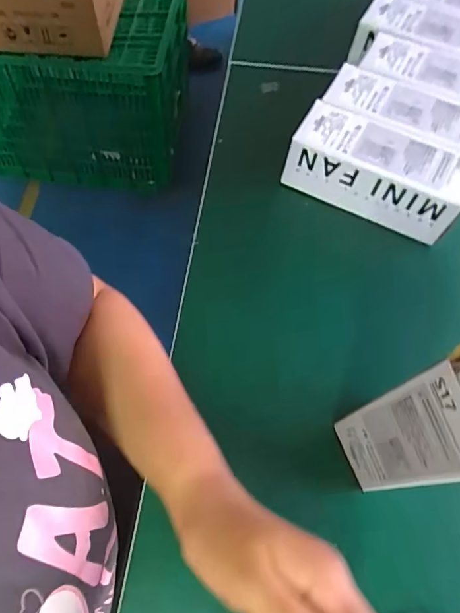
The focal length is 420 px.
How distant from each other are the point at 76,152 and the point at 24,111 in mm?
181

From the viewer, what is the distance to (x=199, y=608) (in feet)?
1.015

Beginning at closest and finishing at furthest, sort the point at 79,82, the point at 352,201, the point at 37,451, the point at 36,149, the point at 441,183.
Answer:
1. the point at 37,451
2. the point at 441,183
3. the point at 352,201
4. the point at 79,82
5. the point at 36,149

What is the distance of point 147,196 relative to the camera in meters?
1.518

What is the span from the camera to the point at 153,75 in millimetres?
1160

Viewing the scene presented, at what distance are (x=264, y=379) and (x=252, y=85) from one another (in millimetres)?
371

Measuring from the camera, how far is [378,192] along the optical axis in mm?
466

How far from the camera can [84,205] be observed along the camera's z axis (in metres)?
1.557

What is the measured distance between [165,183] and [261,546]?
1424 mm

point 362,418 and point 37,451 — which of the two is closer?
point 37,451

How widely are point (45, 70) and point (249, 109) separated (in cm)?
90.5

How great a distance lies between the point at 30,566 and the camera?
0.170 metres

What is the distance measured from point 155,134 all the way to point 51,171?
0.405 meters

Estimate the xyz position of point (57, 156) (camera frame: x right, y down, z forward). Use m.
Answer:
(-0.581, -0.482, 1.430)

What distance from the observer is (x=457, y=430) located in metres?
0.233

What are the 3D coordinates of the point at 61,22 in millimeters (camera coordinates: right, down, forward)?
(-421, -676, 1112)

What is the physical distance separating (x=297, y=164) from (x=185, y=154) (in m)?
1.314

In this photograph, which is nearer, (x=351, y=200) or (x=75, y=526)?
(x=75, y=526)

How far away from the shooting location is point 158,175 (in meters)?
1.468

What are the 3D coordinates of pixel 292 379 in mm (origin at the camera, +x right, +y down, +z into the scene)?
(80, 101, 559)

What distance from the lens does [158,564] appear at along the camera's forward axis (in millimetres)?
323

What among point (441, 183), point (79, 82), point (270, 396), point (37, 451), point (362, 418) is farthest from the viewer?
point (79, 82)

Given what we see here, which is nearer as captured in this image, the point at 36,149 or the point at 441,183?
the point at 441,183
